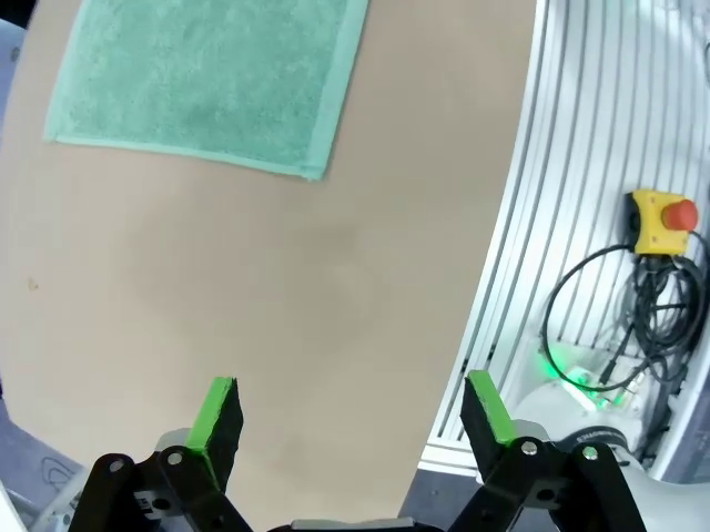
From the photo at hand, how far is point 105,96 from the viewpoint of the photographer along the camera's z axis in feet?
1.093

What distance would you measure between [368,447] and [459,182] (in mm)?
271

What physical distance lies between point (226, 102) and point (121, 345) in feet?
0.905

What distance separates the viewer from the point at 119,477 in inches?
3.11

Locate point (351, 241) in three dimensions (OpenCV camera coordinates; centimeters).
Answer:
(-0.2, -2.8, 34.7)

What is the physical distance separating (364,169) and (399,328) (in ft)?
0.472

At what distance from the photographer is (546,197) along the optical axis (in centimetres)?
45.5

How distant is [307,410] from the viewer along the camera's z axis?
381 millimetres

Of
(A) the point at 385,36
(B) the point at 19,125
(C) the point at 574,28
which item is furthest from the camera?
(C) the point at 574,28

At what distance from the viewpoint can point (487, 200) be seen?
0.332 meters

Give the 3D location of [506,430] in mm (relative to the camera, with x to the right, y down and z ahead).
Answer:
(43, 44, 102)

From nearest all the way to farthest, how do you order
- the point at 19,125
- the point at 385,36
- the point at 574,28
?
the point at 385,36
the point at 19,125
the point at 574,28

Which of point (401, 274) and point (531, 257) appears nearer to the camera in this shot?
point (401, 274)

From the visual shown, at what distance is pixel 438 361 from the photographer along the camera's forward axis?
0.362m

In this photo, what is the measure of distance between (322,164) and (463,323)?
0.187 m

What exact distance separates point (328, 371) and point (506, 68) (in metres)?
0.323

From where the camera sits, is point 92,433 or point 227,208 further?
point 92,433

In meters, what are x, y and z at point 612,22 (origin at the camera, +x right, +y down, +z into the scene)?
(0.360, -0.347, 0.396)

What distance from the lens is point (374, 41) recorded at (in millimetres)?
312

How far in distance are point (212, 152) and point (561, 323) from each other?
18.22 inches

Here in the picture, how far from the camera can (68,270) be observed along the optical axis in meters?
0.374

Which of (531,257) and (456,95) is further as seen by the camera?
(531,257)

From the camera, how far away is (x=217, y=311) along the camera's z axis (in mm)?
368
